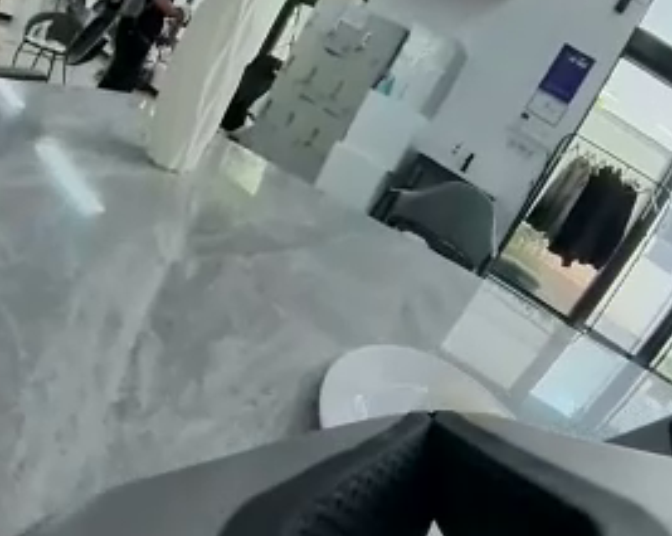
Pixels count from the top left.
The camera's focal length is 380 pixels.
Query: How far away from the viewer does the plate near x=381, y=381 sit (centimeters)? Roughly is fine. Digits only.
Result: 25
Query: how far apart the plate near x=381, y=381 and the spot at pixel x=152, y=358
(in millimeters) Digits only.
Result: 137
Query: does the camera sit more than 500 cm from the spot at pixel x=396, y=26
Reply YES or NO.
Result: NO
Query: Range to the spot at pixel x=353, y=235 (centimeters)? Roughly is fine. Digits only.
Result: 49
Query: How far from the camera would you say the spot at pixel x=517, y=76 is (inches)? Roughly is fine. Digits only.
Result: 104
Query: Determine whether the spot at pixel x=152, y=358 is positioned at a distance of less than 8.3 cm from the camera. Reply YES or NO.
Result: NO
